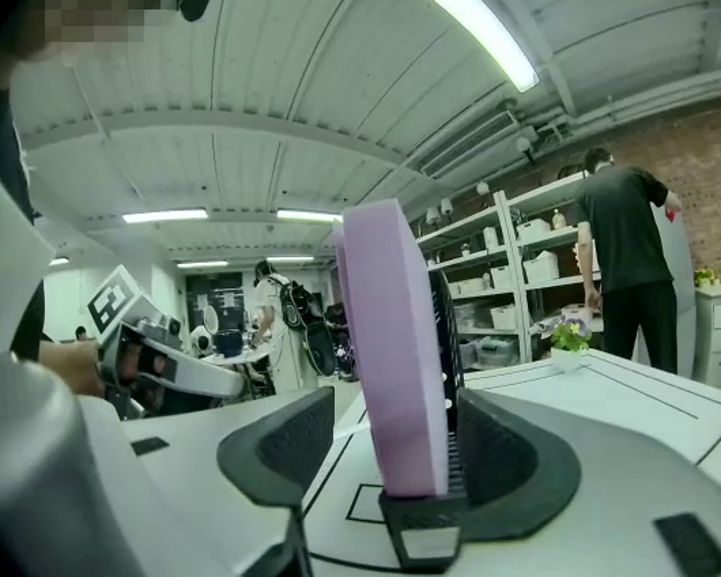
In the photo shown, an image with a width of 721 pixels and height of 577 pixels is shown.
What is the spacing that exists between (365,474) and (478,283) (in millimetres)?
2336

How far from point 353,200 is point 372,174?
862 millimetres

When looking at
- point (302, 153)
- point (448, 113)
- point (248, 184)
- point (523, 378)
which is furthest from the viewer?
point (248, 184)

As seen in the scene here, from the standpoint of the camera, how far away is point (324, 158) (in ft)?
8.039

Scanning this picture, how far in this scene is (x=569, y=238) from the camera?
141.1 cm

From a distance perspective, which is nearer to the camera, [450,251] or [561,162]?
[561,162]

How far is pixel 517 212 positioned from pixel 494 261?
70.0 centimetres

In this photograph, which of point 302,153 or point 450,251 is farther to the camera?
point 450,251

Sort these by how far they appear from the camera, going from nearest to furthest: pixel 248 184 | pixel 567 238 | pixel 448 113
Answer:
1. pixel 567 238
2. pixel 448 113
3. pixel 248 184

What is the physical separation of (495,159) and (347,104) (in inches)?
73.56

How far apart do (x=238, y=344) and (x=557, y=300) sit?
11.246ft

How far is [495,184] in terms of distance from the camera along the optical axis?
232.9 cm

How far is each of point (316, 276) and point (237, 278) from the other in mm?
2147

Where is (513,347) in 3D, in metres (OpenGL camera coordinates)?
(1.583, -0.631, -1.749)

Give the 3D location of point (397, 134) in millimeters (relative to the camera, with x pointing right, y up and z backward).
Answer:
(391, 1826, -2058)

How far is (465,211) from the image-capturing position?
2857mm

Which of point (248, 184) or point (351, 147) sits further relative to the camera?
point (248, 184)

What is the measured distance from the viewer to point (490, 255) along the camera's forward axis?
201.7 centimetres

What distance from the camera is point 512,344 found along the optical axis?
174.2 cm

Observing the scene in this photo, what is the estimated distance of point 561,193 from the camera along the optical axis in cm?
132.4

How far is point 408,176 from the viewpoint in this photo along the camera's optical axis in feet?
9.697

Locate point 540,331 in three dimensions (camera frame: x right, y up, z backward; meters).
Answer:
(1.591, -0.391, -1.399)

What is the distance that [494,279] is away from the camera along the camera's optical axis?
1.913m
